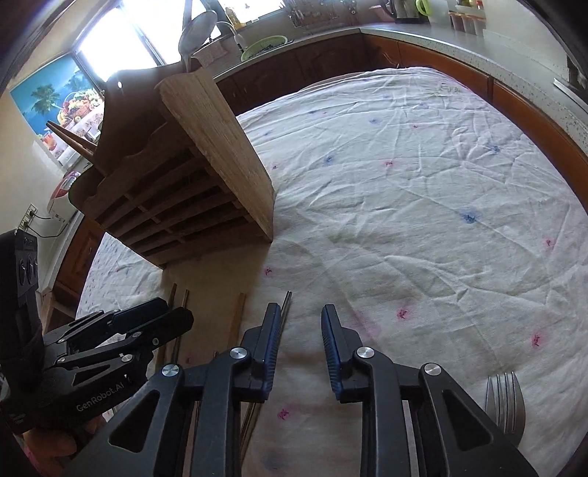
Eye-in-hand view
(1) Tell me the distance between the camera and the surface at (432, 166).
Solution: The depth is 15.3cm.
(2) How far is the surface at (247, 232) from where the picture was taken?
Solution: Roughly 16.7cm from the viewpoint.
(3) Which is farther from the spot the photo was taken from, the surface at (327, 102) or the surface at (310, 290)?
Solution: Farther: the surface at (327, 102)
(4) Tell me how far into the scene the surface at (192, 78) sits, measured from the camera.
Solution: Roughly 9.5cm from the viewpoint.
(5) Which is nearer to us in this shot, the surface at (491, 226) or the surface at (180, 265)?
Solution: the surface at (491, 226)
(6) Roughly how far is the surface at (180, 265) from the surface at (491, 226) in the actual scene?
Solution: Looks like 26.5cm.
